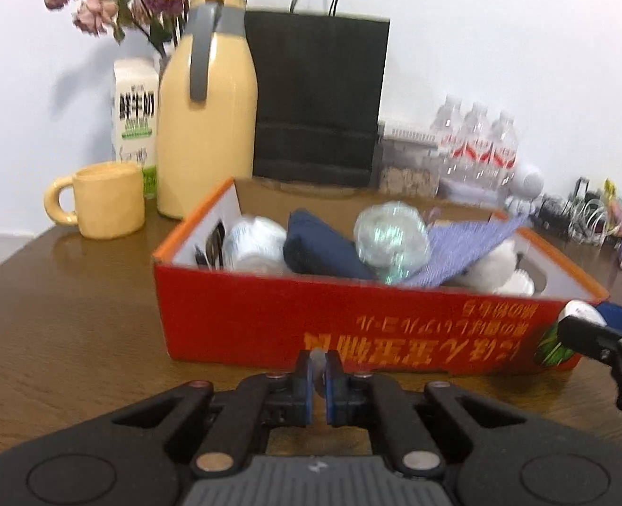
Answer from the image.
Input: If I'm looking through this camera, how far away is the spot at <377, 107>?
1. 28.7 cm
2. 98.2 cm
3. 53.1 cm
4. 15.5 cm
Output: 3. 53.1 cm
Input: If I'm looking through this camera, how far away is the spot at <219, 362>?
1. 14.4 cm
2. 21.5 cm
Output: 2. 21.5 cm
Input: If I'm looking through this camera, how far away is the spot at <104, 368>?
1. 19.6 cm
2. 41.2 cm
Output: 1. 19.6 cm
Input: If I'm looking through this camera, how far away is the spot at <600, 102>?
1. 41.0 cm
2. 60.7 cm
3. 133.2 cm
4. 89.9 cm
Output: 2. 60.7 cm
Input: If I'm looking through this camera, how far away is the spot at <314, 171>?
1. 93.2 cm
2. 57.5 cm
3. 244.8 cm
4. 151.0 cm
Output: 2. 57.5 cm
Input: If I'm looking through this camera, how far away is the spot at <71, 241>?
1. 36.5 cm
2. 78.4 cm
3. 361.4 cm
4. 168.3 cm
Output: 1. 36.5 cm
